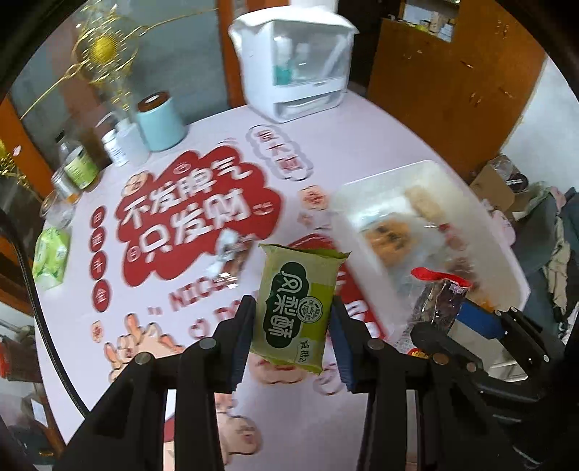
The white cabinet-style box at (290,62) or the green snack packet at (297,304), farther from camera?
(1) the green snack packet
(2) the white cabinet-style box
(2) the white cabinet-style box
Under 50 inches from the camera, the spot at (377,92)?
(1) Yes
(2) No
(2) No
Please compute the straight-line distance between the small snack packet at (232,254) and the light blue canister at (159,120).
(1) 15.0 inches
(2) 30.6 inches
(1) 15.0 inches
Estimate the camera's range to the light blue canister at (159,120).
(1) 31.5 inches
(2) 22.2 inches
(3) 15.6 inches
(3) 15.6 inches
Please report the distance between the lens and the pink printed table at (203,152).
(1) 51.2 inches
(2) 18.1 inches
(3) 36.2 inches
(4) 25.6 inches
(2) 18.1 inches
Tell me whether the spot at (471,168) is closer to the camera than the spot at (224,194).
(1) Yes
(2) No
(2) No
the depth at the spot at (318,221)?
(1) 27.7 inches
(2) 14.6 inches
(2) 14.6 inches
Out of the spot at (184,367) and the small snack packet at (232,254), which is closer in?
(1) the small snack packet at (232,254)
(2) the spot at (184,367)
(2) the spot at (184,367)
